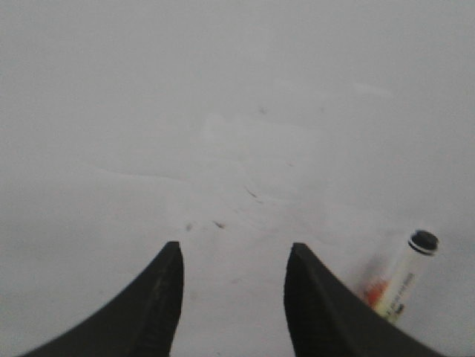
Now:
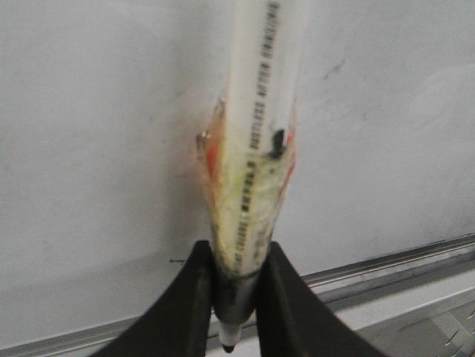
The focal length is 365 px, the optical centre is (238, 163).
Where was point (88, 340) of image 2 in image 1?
out of view
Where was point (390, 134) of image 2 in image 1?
[446, 301]
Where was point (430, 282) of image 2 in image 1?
out of view
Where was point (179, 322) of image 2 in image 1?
on the gripper
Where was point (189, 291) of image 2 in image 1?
on the gripper
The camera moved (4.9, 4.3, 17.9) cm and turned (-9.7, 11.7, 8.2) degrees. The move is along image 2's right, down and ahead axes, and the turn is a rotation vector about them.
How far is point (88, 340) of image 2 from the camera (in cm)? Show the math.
In image 1: out of view, so can't triangulate
Depth by eye ≈ 12.8 cm
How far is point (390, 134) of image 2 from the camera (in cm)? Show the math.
In image 1: (446, 301)
Lens distortion: small
With the camera's turn undone = (446, 301) rotated by (9.7, -11.7, -8.2) degrees = (361, 203)
Disparity in y = 203 − 134 = 69 px
Pixels from centre = 203 − 163 = 40 px
Depth = (focal length × move down − pixels from centre × move ahead) / disparity = (365 × 4.3 − 40 × 17.9) / 69 = (1569.5 − 716) / 69 = 853.5 / 69 = 12.4 cm
